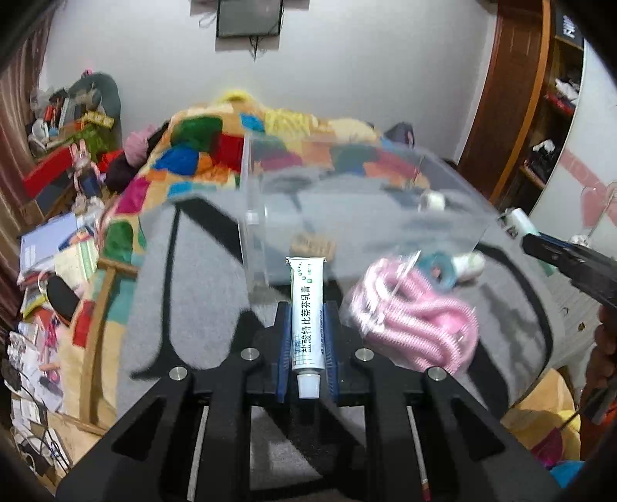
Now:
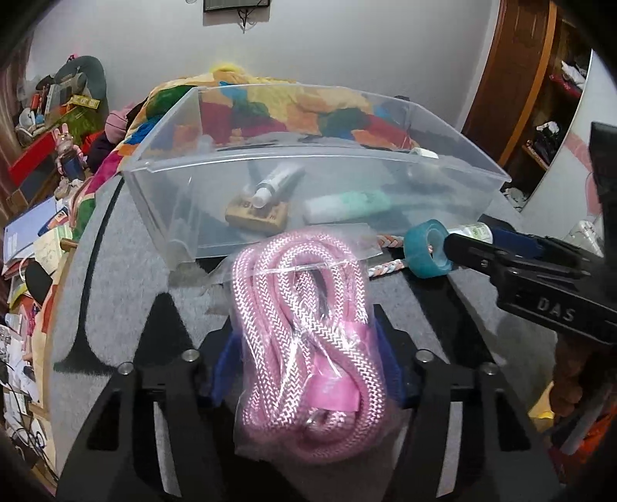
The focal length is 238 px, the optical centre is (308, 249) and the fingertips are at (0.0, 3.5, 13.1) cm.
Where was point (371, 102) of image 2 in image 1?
[378, 133]
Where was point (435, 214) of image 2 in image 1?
[440, 246]
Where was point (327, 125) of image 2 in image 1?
[339, 158]
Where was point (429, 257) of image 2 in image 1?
[436, 279]
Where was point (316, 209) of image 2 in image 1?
[355, 243]
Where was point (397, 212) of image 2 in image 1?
[410, 243]
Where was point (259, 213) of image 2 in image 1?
[319, 247]
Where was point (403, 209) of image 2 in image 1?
[415, 241]
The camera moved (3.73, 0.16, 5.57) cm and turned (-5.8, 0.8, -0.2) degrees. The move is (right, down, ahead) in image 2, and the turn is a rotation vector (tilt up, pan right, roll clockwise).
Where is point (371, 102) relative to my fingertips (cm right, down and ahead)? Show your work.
Same point in image 1: (378, 133)
Lens distortion: too large to triangulate
Estimated depth ~ 22.1 cm
Right of the camera ~ 7.0 cm
Down from the camera ~ -16.4 cm
Offset = (right, down, depth) - fingertips = (7.0, -16.4, 22.1) - (0.0, 3.5, 13.1) = (7.0, -19.9, 9.0) cm
Is that point where the fingertips would close? no
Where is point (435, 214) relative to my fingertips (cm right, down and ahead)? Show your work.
Same point in image 1: (440, 246)
Lens distortion: too large to triangulate
Estimated depth ~ 15.3 cm
Right of the camera ~ 9.2 cm
Down from the camera ~ -2.6 cm
Offset = (right, down, depth) - fingertips = (9.2, -2.6, 15.3) - (0.0, 3.5, 13.1) = (9.2, -6.1, 2.2) cm
Is that point where the fingertips would close? no
